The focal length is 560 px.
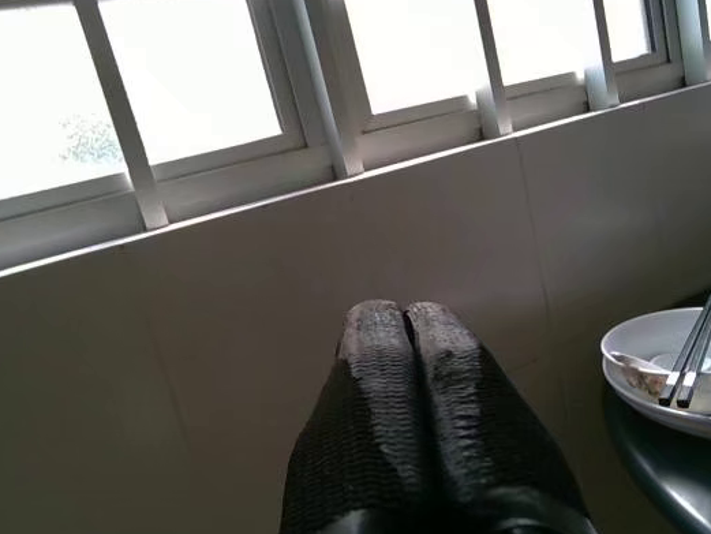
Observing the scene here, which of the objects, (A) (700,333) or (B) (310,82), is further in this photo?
(B) (310,82)

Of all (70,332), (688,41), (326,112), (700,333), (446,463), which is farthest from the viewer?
(688,41)

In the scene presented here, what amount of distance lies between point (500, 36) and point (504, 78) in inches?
1.97

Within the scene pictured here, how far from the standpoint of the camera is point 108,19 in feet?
1.53

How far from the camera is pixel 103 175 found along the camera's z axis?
47.8 centimetres

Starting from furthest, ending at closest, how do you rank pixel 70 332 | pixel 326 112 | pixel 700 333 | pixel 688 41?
pixel 688 41, pixel 326 112, pixel 700 333, pixel 70 332

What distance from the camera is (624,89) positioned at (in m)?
0.73

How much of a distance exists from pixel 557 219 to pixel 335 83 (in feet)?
0.91

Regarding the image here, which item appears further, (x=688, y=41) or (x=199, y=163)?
(x=688, y=41)

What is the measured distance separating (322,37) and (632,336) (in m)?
0.41

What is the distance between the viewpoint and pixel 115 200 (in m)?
0.47

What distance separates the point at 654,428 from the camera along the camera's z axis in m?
0.43

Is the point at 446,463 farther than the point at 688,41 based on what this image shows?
No

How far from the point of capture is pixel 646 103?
2.112ft

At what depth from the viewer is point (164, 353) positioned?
1.396 feet

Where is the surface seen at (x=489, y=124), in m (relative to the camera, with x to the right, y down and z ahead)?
(0.151, -0.161, 0.621)

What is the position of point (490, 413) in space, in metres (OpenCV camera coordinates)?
(0.016, 0.017, 0.065)

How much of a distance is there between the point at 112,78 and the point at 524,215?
16.01 inches

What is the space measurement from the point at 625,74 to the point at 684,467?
0.56 metres

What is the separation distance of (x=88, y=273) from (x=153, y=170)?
0.428 feet

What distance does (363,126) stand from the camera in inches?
22.52

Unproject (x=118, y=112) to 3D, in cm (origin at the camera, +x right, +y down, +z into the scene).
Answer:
(-19.4, -12.5, 44.5)

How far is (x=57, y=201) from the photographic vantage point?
458 millimetres
